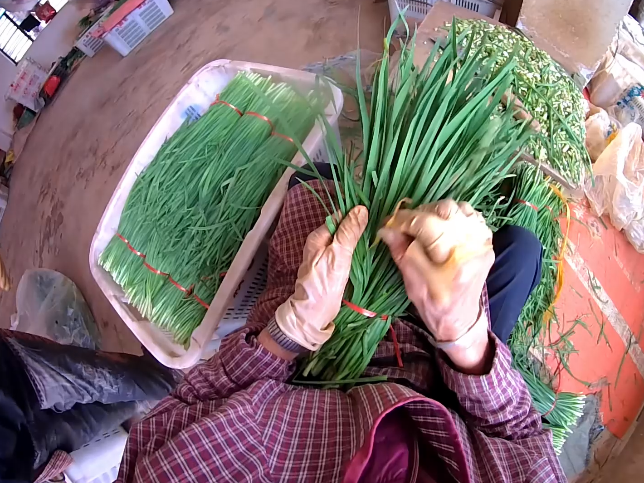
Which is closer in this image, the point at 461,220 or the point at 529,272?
the point at 461,220

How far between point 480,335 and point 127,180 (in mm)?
819

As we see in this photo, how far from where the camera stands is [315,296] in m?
0.252

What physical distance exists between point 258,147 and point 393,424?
54.9 cm

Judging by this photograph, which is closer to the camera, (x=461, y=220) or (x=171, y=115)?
(x=461, y=220)

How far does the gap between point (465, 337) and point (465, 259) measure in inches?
3.40

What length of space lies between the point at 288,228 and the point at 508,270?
356 mm

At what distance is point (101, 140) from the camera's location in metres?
1.294

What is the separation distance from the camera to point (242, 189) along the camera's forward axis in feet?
1.699

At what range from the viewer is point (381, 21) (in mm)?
1043

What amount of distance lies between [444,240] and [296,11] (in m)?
1.617

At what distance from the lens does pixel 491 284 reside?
375mm

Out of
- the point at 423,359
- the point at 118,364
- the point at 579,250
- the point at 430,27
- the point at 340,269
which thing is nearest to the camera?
the point at 340,269

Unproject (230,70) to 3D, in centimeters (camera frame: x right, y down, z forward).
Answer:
(-24.9, -46.0, 62.3)

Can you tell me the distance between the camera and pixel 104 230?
0.581 metres

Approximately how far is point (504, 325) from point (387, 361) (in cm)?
19.2

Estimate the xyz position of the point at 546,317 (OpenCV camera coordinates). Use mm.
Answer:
(660, 228, 604)

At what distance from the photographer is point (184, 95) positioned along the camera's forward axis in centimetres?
64.0

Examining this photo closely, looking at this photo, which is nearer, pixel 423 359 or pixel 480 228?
pixel 480 228

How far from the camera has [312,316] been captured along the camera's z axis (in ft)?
0.819

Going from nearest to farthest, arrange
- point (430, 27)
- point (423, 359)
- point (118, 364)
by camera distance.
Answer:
point (423, 359) → point (430, 27) → point (118, 364)

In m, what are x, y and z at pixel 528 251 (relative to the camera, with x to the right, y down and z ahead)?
(0.322, 0.017, 0.349)

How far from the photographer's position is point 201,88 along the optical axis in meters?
0.674
